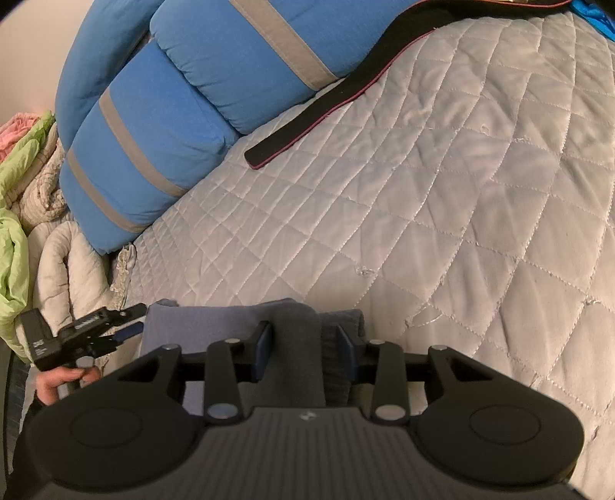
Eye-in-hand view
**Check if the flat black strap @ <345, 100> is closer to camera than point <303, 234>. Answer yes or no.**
No

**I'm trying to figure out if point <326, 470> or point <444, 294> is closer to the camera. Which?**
Point <326, 470>

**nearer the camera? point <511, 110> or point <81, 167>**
Point <511, 110>

